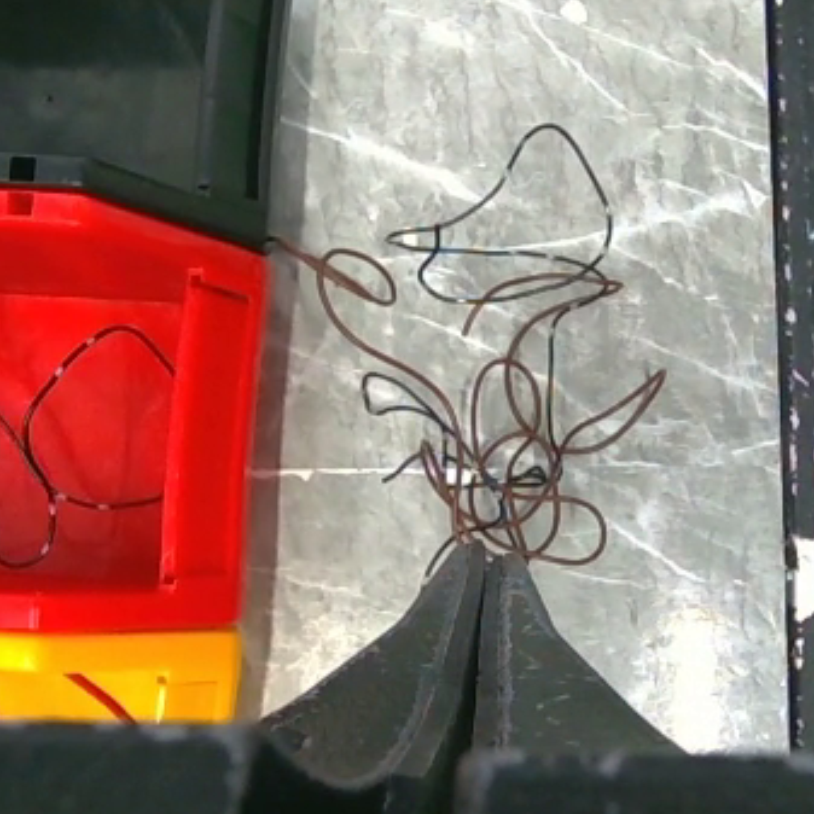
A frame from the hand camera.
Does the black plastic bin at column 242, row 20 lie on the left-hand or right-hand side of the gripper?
left

